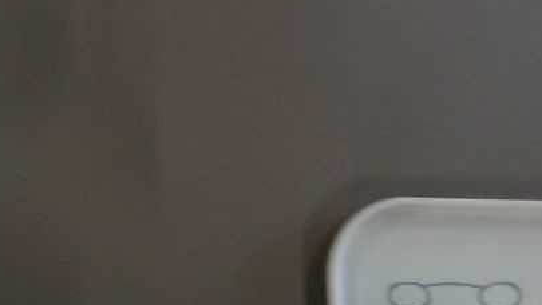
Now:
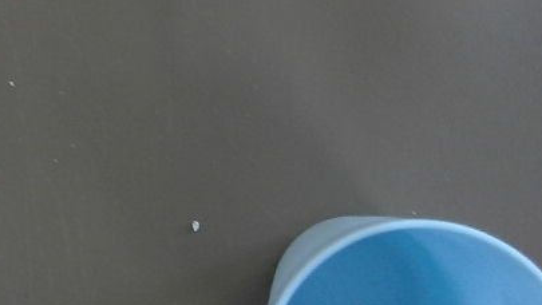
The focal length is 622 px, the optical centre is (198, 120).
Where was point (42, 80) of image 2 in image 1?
out of view
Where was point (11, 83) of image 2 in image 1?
out of view
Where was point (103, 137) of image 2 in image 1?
out of view
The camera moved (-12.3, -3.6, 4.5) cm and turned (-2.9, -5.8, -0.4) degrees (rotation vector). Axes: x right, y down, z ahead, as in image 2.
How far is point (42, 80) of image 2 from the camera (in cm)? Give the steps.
Match in image 1: out of view, so can't triangulate
Estimated depth ~ 23.7 cm
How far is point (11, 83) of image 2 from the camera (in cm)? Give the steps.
Match in image 1: out of view, so can't triangulate
Estimated depth ~ 23.8 cm
